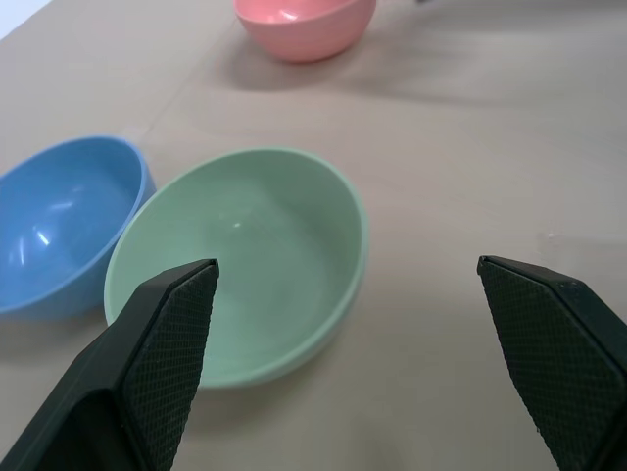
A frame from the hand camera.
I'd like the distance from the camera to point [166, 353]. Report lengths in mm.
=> Around 68 millimetres.
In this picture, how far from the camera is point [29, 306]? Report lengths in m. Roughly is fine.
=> Around 0.20 metres.
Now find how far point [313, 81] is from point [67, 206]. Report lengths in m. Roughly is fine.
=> Around 0.22 metres.
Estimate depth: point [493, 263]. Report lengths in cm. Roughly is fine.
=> Around 9 centimetres.
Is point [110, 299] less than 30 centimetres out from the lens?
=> Yes.
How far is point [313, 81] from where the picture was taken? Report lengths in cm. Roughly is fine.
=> Around 34 centimetres.
